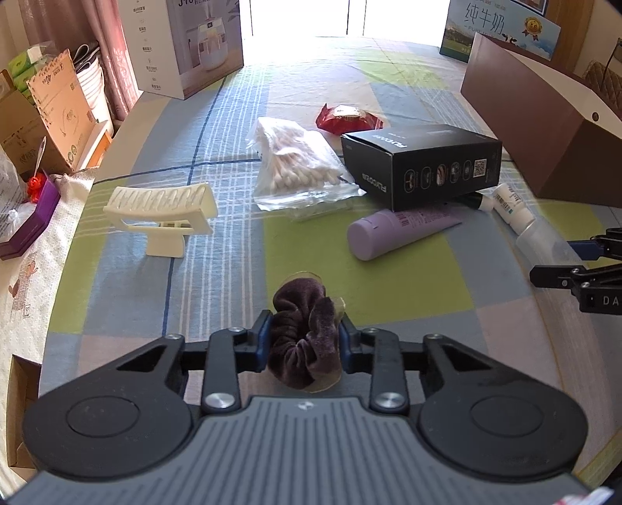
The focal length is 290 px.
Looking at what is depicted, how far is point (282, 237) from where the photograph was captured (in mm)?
223

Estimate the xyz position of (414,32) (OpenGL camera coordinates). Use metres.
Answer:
(0.667, 1.309, -1.311)

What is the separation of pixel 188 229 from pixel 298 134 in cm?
11.3

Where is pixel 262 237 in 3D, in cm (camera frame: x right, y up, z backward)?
(-3.3, 0.7, -22.3)

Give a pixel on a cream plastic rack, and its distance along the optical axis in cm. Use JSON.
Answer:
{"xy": [163, 209], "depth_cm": 18.4}

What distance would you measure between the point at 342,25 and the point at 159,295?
1764mm

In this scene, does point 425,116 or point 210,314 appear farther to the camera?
point 425,116

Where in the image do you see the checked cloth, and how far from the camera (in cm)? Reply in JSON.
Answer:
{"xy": [155, 295], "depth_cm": 19.2}

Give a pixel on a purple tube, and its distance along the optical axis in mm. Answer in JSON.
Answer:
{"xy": [392, 233], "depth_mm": 196}

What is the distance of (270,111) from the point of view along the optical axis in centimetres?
32.8

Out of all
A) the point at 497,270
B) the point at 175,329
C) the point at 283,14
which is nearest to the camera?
the point at 175,329

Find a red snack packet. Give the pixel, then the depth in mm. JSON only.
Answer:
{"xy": [346, 119], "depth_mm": 276}

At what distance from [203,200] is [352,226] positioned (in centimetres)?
10.3

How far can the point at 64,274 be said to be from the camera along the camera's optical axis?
198 millimetres

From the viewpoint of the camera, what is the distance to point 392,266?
20.9 centimetres

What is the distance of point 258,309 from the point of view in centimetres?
18.9

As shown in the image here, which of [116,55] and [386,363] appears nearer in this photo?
[386,363]

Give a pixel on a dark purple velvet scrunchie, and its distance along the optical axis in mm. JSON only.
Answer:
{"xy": [303, 334], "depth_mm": 139}

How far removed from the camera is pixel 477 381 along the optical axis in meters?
0.060

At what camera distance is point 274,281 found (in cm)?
20.1

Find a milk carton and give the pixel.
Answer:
(501,27)

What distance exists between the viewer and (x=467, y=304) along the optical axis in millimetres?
190

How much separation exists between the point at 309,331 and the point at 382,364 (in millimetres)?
62
